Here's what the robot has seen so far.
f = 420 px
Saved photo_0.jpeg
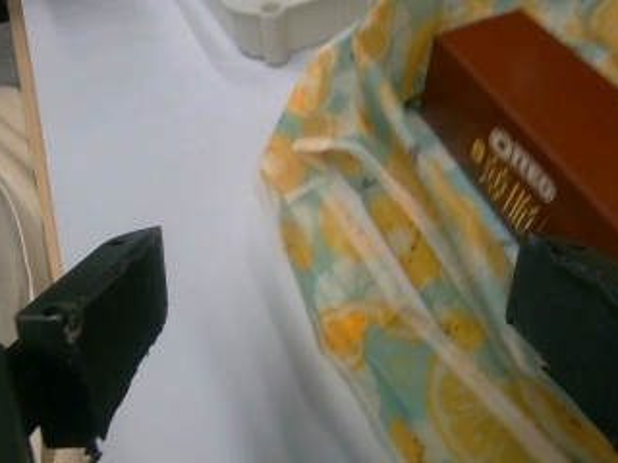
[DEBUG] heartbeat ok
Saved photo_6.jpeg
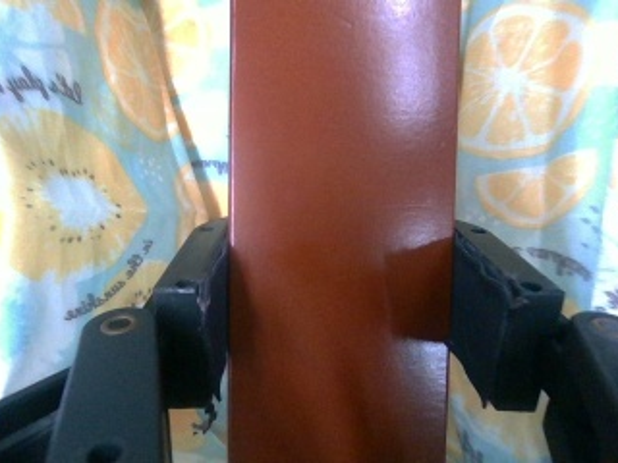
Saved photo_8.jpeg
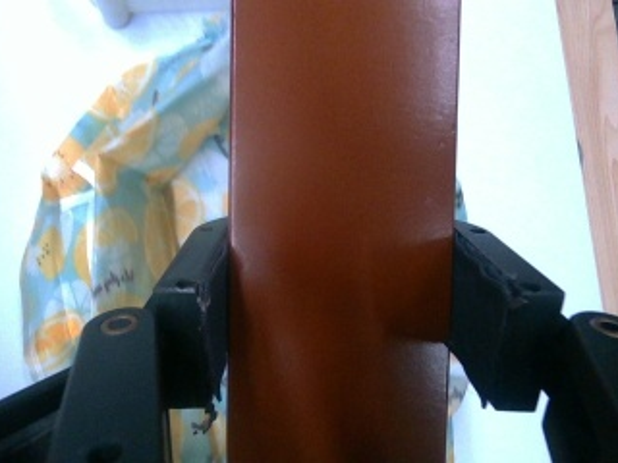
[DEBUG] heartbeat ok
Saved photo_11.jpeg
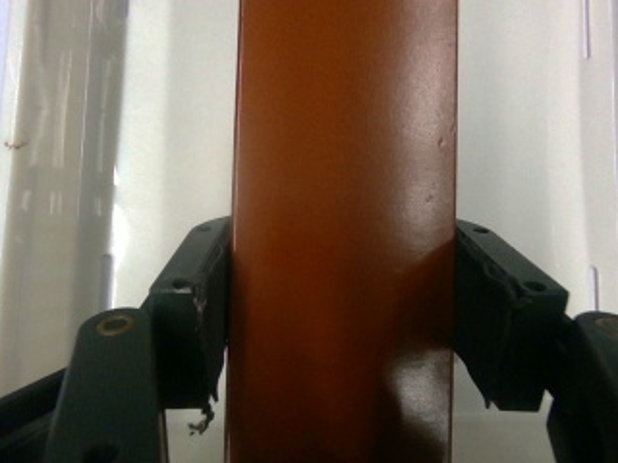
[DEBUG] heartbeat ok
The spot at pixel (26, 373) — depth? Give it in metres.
0.104 m
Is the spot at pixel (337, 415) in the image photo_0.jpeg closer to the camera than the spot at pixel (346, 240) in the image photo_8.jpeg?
no
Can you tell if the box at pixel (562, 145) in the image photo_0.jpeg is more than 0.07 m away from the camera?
yes
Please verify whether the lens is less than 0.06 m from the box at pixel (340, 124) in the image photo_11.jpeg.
no
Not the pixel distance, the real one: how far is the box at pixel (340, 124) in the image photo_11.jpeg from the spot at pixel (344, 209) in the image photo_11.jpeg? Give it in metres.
0.016 m
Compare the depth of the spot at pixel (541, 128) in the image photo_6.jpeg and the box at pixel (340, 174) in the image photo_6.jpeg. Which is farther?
the spot at pixel (541, 128) in the image photo_6.jpeg
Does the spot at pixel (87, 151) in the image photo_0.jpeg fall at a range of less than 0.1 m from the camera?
no
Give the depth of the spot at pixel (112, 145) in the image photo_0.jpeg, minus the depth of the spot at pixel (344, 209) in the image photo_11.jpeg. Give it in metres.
0.170 m
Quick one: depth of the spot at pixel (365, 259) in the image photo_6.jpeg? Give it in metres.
0.078 m
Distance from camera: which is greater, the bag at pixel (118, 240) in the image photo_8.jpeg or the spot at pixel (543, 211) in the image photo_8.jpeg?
the spot at pixel (543, 211) in the image photo_8.jpeg
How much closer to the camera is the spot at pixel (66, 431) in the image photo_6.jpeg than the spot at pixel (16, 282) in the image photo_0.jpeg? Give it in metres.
0.186 m
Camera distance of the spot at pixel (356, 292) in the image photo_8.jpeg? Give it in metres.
0.077 m
